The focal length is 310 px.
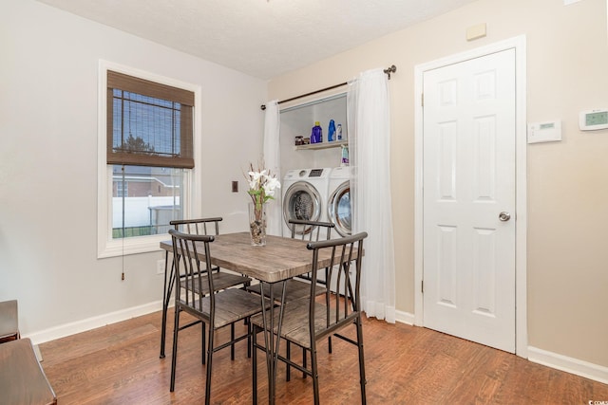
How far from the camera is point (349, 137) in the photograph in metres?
2.99

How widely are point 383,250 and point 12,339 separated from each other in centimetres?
246

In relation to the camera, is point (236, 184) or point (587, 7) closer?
point (587, 7)

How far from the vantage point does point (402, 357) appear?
213 centimetres

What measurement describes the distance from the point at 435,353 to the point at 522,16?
238 cm

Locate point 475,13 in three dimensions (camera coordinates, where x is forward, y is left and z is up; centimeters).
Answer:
(229, -126, 139)

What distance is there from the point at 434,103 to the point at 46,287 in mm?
3344

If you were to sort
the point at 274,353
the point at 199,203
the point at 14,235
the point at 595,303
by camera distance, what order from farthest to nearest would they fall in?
the point at 199,203
the point at 14,235
the point at 595,303
the point at 274,353

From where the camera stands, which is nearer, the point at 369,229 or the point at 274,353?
the point at 274,353

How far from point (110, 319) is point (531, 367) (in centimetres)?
318

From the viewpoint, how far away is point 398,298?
9.03 ft

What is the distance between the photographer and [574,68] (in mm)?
1931

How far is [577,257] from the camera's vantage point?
1938 mm

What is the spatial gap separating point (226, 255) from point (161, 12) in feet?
6.59

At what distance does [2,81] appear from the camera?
2.17 meters

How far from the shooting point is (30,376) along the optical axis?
109 centimetres

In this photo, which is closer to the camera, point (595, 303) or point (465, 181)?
point (595, 303)

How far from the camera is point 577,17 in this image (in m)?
1.91

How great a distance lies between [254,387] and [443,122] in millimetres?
2265

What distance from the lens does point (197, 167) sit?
3.24m

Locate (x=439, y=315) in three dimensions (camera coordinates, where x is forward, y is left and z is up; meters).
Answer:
(2.52, -1.09, -0.91)

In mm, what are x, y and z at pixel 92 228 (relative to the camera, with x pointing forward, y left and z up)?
(2566, 1742, -211)

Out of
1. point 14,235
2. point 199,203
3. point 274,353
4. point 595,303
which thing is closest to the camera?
point 274,353
